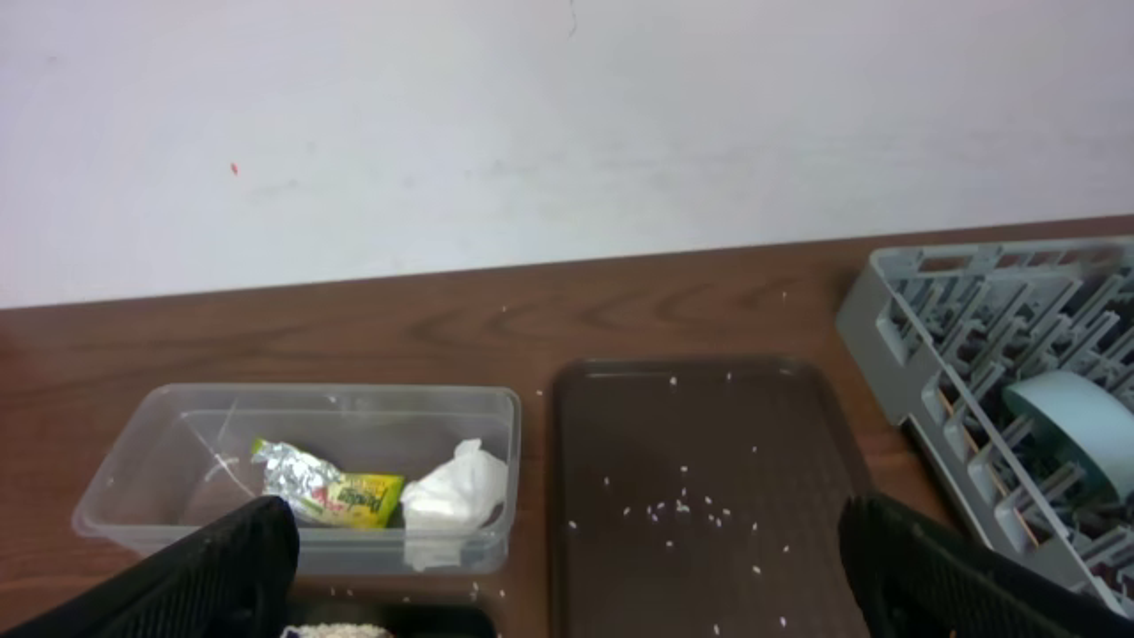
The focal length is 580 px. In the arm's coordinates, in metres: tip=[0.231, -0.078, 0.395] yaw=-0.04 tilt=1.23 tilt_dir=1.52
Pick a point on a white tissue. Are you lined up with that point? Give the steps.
White tissue: pixel (454, 493)
Spot straight below the gripper: below the image
Error right in the image ≈ -0.085 m
Error up in the image ≈ 0.200 m
Image right, in the arm's axes = (cos(yaw), sin(yaw)) = (cos(-0.04), sin(-0.04)) = (0.999, -0.040)
Image up, in the arm's axes = (-sin(yaw), cos(yaw)) = (0.040, 0.999)
Move = error right · image right + error up · image up = -0.085 · (0.999, -0.040) + 0.200 · (0.040, 0.999) = (-0.077, 0.203) m
Target = tip + move = (0.231, -0.078) + (-0.077, 0.203) = (0.154, 0.125) m
Distance to move = √((-0.077)² + 0.203²) = 0.217 m
Lined up (within 0.02 m)? 0.217 ≥ 0.02, so no
